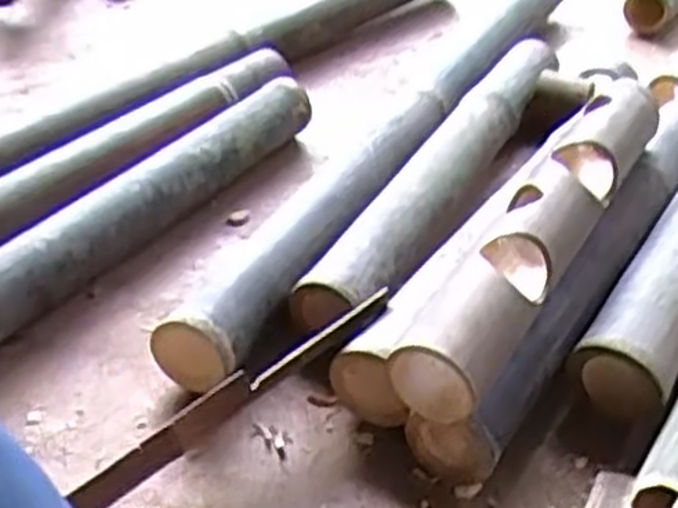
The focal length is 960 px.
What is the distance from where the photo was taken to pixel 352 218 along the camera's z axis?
37.20 inches

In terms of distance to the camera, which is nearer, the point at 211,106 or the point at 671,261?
the point at 671,261

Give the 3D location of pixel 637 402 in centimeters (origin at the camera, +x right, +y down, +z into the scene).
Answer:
(24.6, 12.2, 80.1)

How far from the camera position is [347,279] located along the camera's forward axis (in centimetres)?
85.5

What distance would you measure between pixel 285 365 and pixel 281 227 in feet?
0.74

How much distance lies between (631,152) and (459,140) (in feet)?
0.63

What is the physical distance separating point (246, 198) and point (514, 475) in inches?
17.68

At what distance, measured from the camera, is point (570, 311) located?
84.0 centimetres

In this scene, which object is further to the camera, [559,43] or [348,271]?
[559,43]

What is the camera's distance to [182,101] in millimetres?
1124

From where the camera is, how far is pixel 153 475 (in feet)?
2.46

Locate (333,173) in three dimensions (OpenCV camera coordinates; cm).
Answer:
(-0.6, -8.6, 101.6)

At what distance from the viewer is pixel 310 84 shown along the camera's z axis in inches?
50.34

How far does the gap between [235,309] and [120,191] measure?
19.9cm

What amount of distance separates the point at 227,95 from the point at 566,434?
601mm

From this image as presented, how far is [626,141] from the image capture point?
37.58 inches

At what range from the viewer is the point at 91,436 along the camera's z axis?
2.595 ft

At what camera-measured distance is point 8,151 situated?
95.5cm

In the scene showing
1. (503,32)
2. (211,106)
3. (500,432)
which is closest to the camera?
(500,432)

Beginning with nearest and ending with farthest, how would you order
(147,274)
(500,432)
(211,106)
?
(500,432) → (147,274) → (211,106)

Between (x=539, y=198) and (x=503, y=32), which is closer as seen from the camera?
(x=539, y=198)

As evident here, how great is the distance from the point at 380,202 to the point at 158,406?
0.31 metres

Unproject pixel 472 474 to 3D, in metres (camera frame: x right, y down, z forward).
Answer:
(0.104, 0.172, 0.751)
